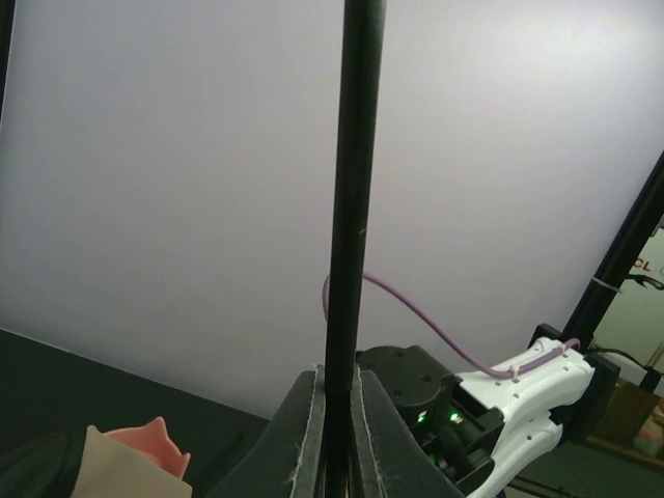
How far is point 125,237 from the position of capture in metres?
0.694

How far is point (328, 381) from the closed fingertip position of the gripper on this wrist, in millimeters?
19

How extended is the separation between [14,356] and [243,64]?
0.586 metres

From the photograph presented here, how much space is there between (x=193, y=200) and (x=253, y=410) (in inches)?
15.75

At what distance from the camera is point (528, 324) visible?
695 mm

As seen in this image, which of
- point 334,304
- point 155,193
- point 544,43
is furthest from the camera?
point 155,193

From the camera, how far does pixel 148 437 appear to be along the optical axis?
1.763 ft

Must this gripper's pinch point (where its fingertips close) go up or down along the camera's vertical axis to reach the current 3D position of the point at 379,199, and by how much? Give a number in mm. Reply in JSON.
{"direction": "up", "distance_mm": 117}

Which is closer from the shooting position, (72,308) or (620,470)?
(72,308)

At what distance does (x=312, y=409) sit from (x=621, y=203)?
739 millimetres

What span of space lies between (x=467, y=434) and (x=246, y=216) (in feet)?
1.574

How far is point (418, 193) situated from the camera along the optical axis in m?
0.650

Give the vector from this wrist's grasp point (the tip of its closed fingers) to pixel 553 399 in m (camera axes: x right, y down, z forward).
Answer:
(0.223, 0.117, 0.314)

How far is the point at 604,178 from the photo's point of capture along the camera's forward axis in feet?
2.070

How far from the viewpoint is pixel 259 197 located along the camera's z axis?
66.2 centimetres

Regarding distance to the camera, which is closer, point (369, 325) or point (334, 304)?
point (334, 304)

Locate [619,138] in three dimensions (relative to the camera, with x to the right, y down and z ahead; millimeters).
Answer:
(438, -174, 615)

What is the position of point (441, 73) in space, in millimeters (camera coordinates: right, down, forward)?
(161, -267, 603)

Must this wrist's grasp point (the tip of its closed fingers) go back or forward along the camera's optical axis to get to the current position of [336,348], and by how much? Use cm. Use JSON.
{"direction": "back", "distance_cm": 1.9}

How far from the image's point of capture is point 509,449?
42.8 centimetres

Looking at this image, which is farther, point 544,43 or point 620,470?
point 620,470

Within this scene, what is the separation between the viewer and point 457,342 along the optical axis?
0.708 meters

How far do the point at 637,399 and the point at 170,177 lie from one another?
3.245 meters

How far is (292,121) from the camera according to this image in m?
0.628

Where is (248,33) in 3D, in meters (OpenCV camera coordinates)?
(-0.126, -0.324, 0.599)

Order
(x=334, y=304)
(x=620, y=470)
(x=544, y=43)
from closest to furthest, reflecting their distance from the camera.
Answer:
(x=334, y=304), (x=544, y=43), (x=620, y=470)

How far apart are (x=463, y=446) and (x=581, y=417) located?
0.244m
